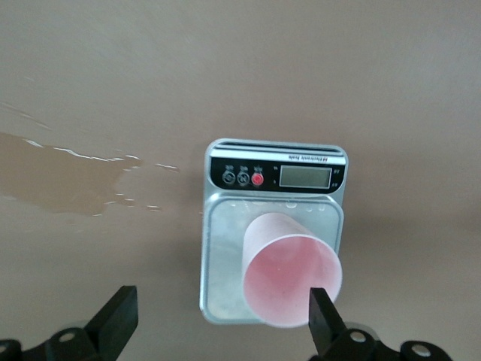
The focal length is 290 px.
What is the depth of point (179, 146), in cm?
30.3
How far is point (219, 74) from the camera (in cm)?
28.9
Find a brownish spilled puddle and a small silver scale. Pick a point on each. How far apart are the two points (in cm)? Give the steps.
Brownish spilled puddle: at (65, 180), depth ≈ 29.8 cm
Small silver scale: at (225, 259), depth ≈ 30.4 cm
Difference in the image plane ≈ 18.5 cm
Depth difference = 30.4 - 29.8 = 0.6 cm
Distance = √(difference in the image plane² + depth difference²) = √(18.5² + 0.6²) = 18.5 cm
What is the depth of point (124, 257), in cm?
32.7
